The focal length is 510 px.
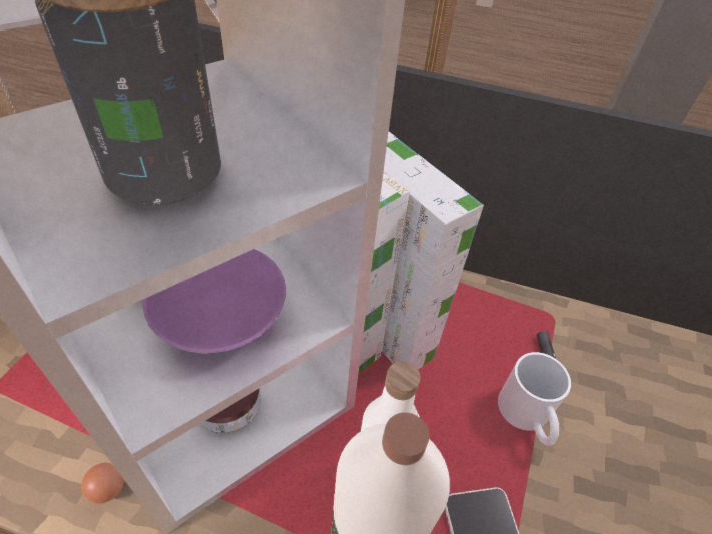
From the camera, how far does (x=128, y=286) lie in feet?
1.025

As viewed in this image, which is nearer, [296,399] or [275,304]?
[275,304]

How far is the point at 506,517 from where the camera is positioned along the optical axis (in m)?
0.595

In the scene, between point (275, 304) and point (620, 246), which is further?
point (620, 246)

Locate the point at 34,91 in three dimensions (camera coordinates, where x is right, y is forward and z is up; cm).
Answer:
(-146.7, 235.6, 80.1)

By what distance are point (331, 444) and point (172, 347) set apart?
0.841 feet

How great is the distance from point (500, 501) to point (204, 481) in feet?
1.144

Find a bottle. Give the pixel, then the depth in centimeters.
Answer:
(387, 495), 35.5 centimeters

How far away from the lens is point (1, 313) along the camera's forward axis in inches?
10.59

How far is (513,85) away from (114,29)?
2.723 m

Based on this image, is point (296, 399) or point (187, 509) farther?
point (296, 399)

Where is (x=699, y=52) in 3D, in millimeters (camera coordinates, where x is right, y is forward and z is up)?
(1365, 2026, 853)

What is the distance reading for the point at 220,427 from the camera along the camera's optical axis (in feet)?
2.033

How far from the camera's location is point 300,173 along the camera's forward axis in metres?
0.396

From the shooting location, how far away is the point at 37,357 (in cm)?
30.2

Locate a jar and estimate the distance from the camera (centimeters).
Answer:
(136, 78), 28.9 centimeters

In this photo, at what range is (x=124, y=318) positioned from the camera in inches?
20.41

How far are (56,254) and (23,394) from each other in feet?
1.492

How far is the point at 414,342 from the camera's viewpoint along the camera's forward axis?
0.654 m

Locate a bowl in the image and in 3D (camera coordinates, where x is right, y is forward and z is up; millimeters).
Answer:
(219,305), at (-141, 531, -40)

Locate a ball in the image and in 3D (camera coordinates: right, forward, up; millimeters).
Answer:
(101, 483), at (-279, 563, -237)
